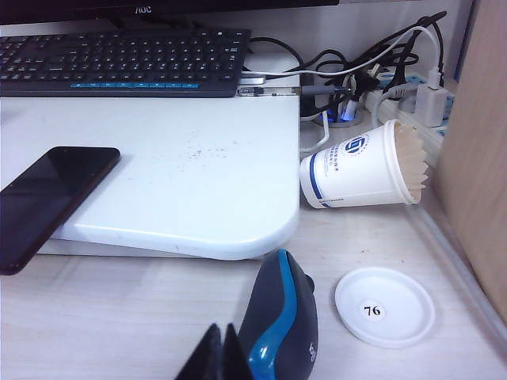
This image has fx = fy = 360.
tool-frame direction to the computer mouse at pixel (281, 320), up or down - down
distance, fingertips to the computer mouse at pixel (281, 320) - 0.119 m
